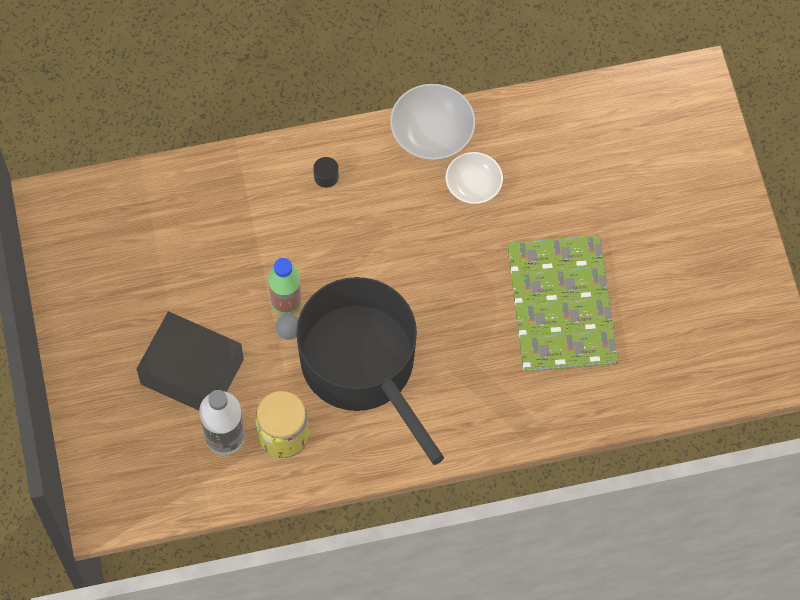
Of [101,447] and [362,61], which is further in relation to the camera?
[362,61]

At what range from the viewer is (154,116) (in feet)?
15.02

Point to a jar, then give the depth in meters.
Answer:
(282, 424), 3.534 meters

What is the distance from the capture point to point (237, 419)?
3.52 m

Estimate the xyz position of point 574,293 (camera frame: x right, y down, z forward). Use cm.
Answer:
(30.1, -1.1, 373.4)

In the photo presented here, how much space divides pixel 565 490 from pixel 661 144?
3.424ft

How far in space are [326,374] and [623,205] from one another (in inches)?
24.03

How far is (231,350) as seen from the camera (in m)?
3.62

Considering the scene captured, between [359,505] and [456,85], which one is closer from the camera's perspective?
[359,505]

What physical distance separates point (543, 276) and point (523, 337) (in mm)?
120

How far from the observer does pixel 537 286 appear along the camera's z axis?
373.8 cm

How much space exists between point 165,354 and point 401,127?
60.8 cm

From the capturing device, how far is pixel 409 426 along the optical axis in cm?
351.8

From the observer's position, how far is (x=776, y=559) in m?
3.59

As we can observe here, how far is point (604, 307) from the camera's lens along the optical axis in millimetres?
3724

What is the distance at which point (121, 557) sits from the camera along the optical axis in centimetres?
420.8

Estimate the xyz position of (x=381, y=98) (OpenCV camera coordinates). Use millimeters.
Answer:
(-39, -428, 4601)

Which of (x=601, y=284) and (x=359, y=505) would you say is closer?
(x=601, y=284)
